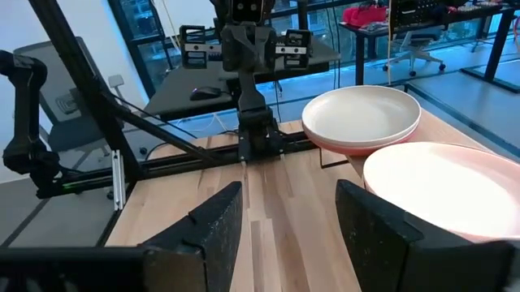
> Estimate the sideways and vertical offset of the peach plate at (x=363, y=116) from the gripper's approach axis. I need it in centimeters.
Go 17.1 centimeters right and 6.2 centimeters down.
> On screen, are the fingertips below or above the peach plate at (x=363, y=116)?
In the image, the fingertips are below the peach plate at (x=363, y=116).
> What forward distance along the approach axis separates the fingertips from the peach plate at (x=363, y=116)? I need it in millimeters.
383 millimeters or so.
